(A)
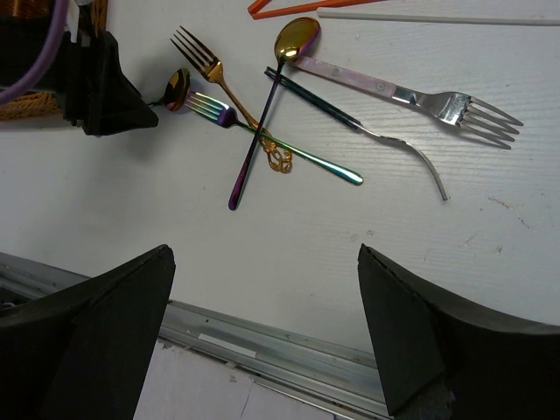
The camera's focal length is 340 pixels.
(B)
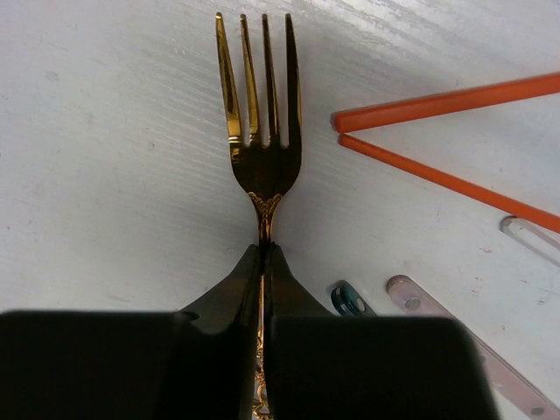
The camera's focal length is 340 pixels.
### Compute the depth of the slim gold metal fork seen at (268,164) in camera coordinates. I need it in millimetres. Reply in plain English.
I'd estimate 126 millimetres.

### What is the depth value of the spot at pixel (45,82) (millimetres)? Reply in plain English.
Its depth is about 122 millimetres.

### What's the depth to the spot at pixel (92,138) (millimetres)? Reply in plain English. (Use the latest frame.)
The camera is 131 millimetres from the spot at pixel (92,138).

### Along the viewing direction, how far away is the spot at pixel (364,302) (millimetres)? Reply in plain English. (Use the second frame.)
The camera is 156 millimetres from the spot at pixel (364,302).

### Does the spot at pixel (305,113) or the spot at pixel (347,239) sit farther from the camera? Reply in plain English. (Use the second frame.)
The more distant is the spot at pixel (347,239).

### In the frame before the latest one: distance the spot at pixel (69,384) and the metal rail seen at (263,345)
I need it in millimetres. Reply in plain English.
Somewhere around 295 millimetres.

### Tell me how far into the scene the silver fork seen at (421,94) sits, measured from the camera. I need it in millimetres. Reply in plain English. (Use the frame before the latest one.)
Roughly 281 millimetres.

